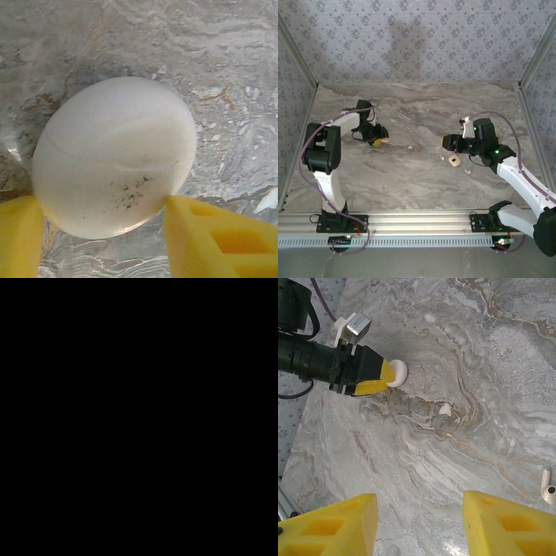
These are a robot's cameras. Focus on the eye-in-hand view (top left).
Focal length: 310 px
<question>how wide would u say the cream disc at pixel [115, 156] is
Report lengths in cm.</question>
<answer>My estimate is 4.7 cm.</answer>
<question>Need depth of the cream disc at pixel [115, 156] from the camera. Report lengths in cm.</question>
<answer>Close to 7.4 cm.</answer>
